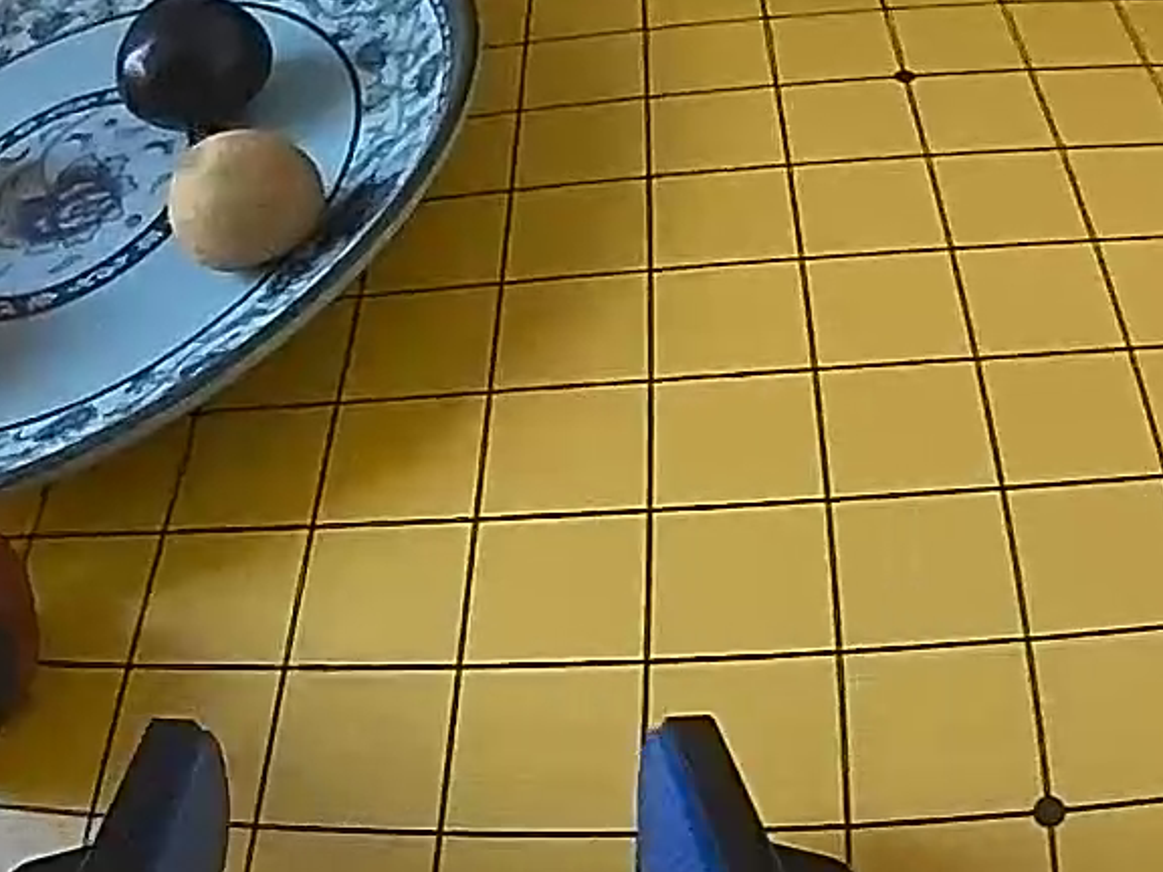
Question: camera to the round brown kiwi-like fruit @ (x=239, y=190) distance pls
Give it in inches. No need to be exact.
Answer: 7in, roughly.

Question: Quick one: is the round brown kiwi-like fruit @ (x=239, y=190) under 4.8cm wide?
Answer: Yes

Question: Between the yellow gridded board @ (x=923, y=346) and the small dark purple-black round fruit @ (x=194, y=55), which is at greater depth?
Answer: The small dark purple-black round fruit.

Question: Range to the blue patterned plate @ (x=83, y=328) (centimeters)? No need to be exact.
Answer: Close to 20cm.

